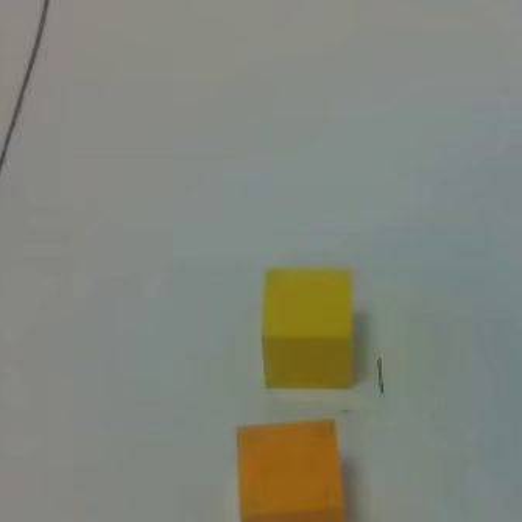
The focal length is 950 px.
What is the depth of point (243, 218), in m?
0.489
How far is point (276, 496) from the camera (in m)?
0.356
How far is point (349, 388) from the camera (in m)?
0.427
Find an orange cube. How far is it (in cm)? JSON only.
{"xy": [290, 488], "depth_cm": 35.8}
